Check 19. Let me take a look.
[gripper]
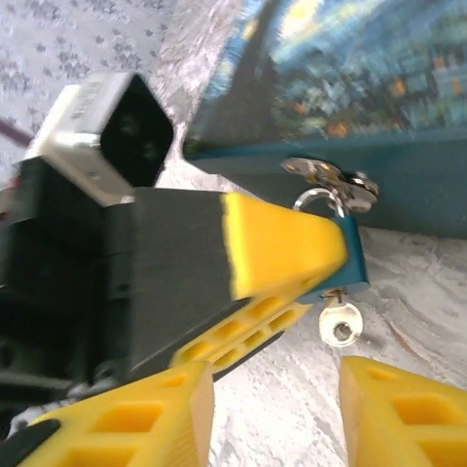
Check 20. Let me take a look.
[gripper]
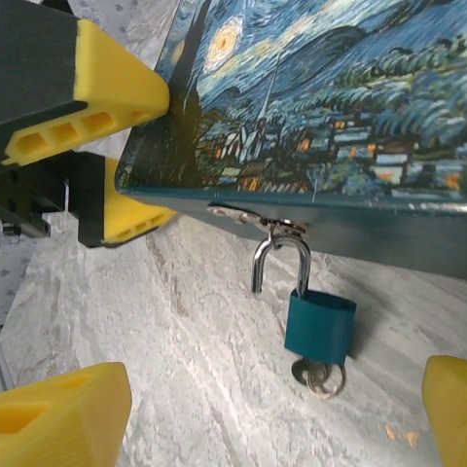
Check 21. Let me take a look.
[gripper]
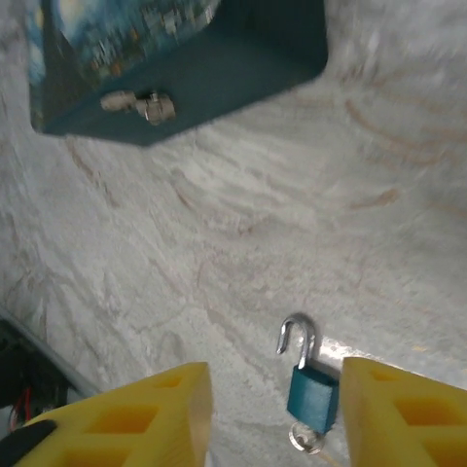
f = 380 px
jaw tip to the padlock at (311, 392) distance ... 0.100 metres
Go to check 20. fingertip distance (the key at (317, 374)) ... 0.067 metres
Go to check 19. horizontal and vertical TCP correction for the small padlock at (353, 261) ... right by 0.024 metres, then up by 0.014 metres
